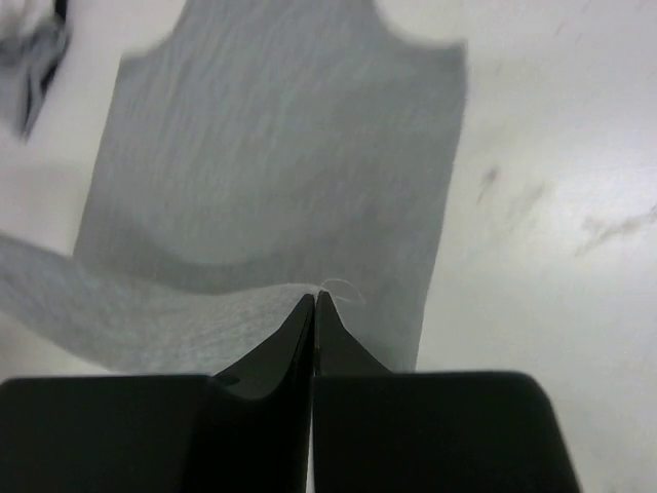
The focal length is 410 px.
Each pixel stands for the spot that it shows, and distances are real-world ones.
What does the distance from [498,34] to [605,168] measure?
0.403 feet

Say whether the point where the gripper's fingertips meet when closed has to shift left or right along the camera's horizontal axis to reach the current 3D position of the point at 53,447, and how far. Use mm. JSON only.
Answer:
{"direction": "left", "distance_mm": 16}

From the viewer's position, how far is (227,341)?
0.368 m

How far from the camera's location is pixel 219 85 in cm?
40.9

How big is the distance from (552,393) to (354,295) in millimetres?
148

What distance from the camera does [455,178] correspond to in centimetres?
29.1

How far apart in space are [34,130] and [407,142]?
551 millimetres

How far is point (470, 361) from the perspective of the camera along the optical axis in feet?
0.895

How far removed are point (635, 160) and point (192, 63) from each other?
41.1 centimetres

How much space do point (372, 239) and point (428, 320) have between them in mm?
75

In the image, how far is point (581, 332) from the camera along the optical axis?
24.6 cm

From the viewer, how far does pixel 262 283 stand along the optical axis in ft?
1.172

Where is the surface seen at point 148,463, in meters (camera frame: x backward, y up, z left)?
(-0.030, -0.016, 0.013)

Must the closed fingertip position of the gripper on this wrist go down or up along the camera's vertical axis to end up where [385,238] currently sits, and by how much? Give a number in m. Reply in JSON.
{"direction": "up", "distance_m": 0.028}

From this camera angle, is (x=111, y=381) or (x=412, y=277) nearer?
(x=111, y=381)

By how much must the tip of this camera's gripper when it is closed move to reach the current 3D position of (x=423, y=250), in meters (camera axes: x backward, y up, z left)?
(-0.147, 0.019, -0.073)

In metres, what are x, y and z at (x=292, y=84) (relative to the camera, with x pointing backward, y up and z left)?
(-0.367, 0.151, 0.035)

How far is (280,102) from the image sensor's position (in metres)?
0.371

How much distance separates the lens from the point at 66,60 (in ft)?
1.801

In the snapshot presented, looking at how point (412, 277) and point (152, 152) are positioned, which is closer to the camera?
point (412, 277)

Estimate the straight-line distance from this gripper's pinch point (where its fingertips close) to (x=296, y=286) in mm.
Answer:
194

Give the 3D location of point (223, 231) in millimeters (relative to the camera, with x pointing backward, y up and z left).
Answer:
(-384, 18, 102)

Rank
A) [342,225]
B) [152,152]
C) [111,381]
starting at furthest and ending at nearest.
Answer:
[152,152] → [342,225] → [111,381]

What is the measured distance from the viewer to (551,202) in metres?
0.261

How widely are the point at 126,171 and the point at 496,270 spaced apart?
40.8cm

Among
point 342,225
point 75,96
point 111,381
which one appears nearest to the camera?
point 111,381

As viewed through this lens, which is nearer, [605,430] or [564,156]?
[605,430]
